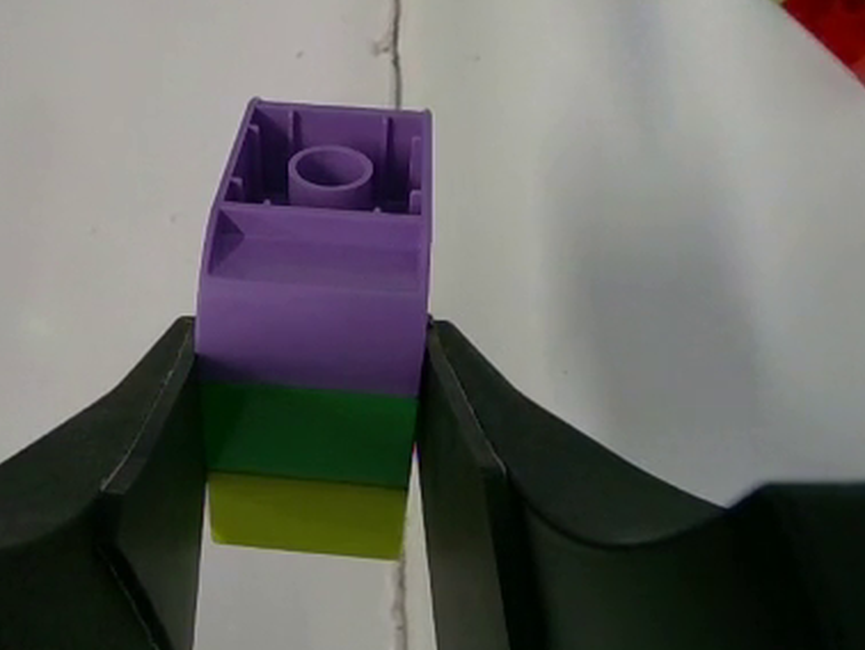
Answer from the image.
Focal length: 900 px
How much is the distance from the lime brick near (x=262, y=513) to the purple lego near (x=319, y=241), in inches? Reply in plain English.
Measured point to point, the lime brick near (x=262, y=513) and the purple lego near (x=319, y=241) are 1.8in apart.
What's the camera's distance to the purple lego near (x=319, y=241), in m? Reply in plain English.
Seen from the camera, the purple lego near (x=319, y=241) lies at a depth of 0.127m.
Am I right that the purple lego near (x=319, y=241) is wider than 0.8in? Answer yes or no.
Yes.
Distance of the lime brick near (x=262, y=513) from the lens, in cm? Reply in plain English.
The depth of the lime brick near (x=262, y=513) is 14.0cm.
